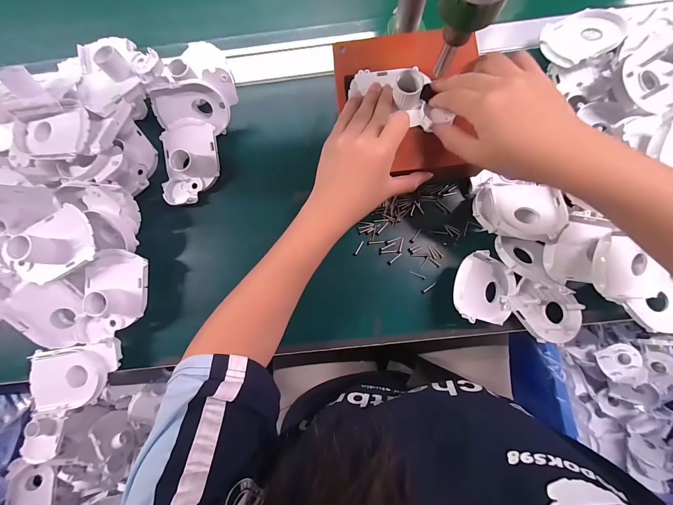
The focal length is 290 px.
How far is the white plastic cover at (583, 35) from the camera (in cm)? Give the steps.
Opposite edges: (542, 53), (624, 18)
Real size ~ 10.9 cm
Apparent size = sqrt((624 - 542)**2 + (53 - 18)**2) = 89 px
Depth = focal length * real size / apparent size = 290 * 10.9 / 89 = 35.5 cm
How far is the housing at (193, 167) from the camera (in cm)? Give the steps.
Opposite edges: (189, 118), (189, 204)
Real size ~ 10.5 cm
Apparent size = 204 - 118 = 86 px
Depth = focal length * real size / apparent size = 290 * 10.5 / 86 = 35.4 cm
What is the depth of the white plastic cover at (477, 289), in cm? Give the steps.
Opposite edges: (487, 250), (487, 322)
Real size ~ 7.9 cm
Apparent size = 322 - 250 = 72 px
Depth = focal length * real size / apparent size = 290 * 7.9 / 72 = 31.8 cm
